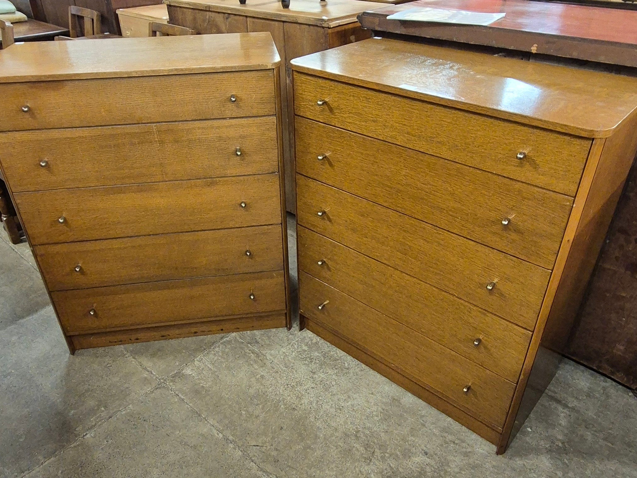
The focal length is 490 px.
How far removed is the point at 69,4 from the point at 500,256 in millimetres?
3885

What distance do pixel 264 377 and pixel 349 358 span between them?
331 millimetres

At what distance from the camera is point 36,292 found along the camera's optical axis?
2197mm

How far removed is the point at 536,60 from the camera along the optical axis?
56.3 inches

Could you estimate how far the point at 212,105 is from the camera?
1485 millimetres

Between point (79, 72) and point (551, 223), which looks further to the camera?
point (79, 72)

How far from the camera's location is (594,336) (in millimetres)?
1716

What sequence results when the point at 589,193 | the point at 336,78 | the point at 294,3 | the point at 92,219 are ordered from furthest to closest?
the point at 294,3 > the point at 92,219 > the point at 336,78 > the point at 589,193

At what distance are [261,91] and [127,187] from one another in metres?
0.54

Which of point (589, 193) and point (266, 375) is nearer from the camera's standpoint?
point (589, 193)

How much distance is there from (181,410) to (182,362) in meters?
0.23

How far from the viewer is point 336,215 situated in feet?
5.22

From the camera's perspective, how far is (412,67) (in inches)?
55.0

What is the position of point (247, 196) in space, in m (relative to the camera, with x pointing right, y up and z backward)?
(-0.24, 0.15, -1.65)

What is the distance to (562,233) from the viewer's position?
1.12 m

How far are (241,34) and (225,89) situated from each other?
447mm

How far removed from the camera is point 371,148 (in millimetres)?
1393

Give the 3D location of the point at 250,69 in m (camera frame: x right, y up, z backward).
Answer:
(-0.20, 0.50, -1.44)

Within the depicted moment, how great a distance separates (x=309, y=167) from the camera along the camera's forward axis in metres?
1.59

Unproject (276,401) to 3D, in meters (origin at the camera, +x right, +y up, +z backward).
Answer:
(-0.15, -0.56, -1.69)

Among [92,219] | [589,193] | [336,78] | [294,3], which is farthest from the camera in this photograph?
[294,3]

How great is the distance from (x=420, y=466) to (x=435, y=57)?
1244 mm
